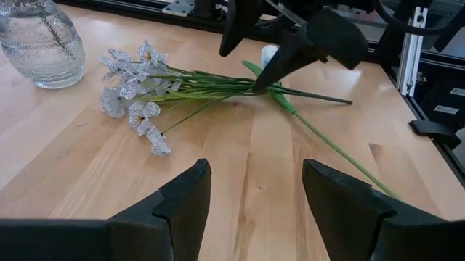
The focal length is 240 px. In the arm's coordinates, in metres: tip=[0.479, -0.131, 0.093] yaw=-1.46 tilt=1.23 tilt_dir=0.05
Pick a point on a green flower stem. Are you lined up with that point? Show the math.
Green flower stem: pixel (280, 98)
Where the gripper would land if lowered vertically: (227, 258)
Offset right in the picture ~ 0.063 m
Offset up in the picture ~ 0.199 m
Picture right, in the arm's axes = (cos(yaw), sin(yaw)) = (cos(-1.46), sin(-1.46)) = (0.111, -0.994)
Picture up, in the arm's axes = (-sin(yaw), cos(yaw)) = (0.994, 0.111)
Move = offset right * picture right + offset up * picture up = 0.063 * (0.111, -0.994) + 0.199 * (0.994, 0.111) = (0.205, -0.041) m
New position = tip + move = (0.479, -0.131) + (0.205, -0.041) = (0.684, -0.172) m
Distance to move = sqrt(0.205**2 + (-0.041)**2) = 0.209 m
Lined up (within 0.02 m)? 0.209 >= 0.02, so no
